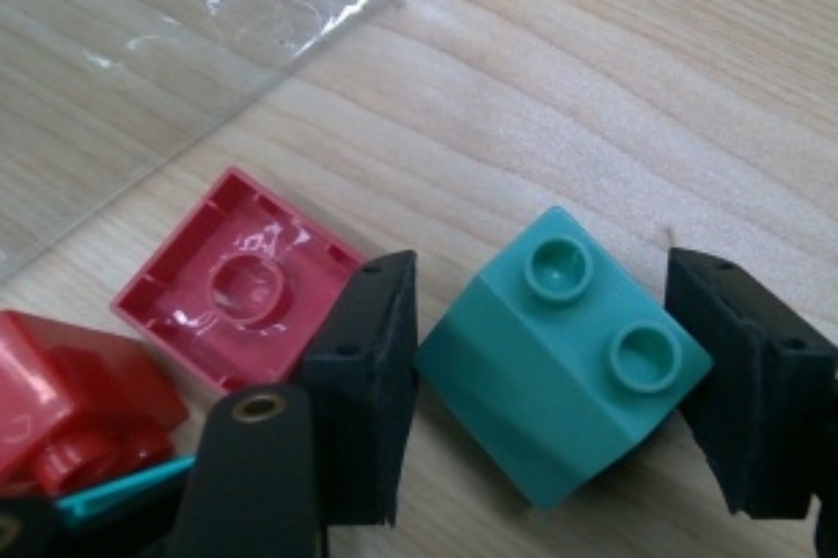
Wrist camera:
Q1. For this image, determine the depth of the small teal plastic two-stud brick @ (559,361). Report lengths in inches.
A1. Around 2.9 inches.

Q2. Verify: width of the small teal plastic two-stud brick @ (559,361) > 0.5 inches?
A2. Yep.

